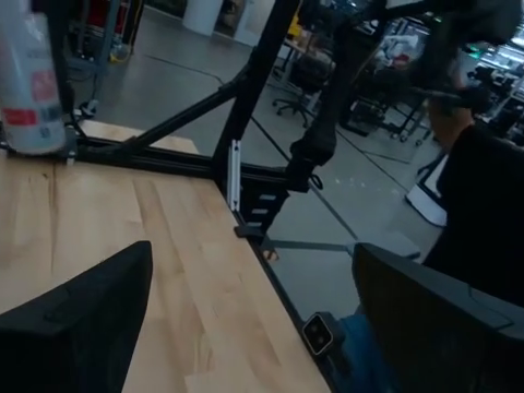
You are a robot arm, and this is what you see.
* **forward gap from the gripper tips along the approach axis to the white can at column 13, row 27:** 25.4 cm
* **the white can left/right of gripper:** left
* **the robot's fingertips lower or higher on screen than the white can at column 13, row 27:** lower
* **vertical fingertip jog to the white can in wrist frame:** up 9.4 cm
